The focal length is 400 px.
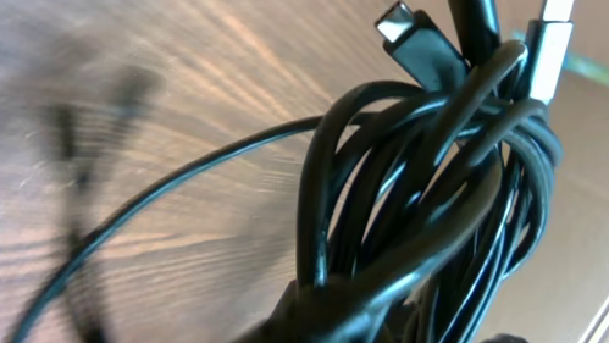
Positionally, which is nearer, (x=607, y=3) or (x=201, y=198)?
(x=201, y=198)

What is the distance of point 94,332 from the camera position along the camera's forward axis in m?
0.31

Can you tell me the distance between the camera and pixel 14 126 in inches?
7.61

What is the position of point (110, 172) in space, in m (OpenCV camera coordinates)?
(-0.116, 0.001, 0.246)

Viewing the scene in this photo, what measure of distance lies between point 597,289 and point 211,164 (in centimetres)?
82.7

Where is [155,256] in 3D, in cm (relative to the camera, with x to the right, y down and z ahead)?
(-11.5, 6.6, 31.9)

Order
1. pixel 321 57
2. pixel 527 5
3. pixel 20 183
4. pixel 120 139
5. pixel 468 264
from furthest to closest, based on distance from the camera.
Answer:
pixel 527 5 > pixel 321 57 > pixel 120 139 > pixel 20 183 > pixel 468 264

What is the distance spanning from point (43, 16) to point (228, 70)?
0.376 feet

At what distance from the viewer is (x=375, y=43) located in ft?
1.32

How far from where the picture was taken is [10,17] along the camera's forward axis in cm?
17.0

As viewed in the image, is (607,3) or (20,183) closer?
(20,183)

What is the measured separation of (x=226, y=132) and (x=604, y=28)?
70.8 centimetres

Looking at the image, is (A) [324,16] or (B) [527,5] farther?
(B) [527,5]

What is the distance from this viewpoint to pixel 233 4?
0.25 meters

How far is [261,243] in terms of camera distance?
0.44 meters

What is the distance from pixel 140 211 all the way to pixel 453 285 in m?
0.22

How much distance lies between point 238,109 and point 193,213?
0.09 meters

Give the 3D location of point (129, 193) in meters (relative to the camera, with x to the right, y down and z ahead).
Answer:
(-0.112, 0.014, 0.265)

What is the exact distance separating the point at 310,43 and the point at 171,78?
129 mm

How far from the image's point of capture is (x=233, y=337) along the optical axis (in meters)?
0.51

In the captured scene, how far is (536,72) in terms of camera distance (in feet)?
0.36

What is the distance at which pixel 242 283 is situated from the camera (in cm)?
45.3

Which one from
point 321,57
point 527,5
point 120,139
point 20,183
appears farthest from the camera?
point 527,5
